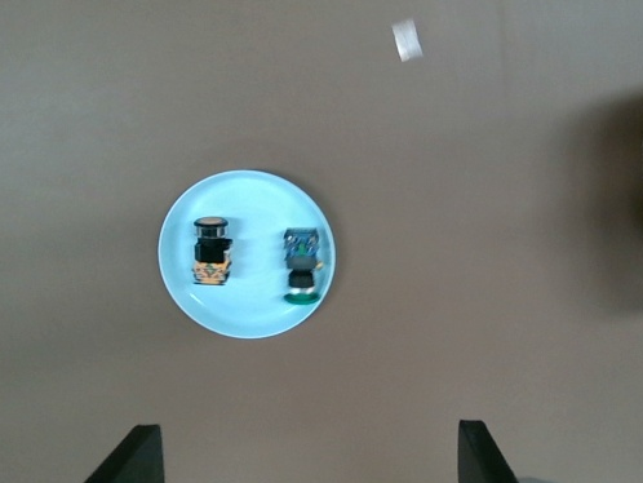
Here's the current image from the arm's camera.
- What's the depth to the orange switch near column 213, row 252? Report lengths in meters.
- Its depth is about 0.522 meters.
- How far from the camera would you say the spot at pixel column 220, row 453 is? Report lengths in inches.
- Maybe 24.1 inches.
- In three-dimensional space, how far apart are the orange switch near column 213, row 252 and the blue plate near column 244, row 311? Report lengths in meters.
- Around 0.083 meters.
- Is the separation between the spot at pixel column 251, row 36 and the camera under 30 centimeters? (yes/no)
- No
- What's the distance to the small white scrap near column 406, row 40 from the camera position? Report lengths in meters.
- About 0.494 meters from the camera.
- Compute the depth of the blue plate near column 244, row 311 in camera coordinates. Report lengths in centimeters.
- That's 56.4 centimeters.
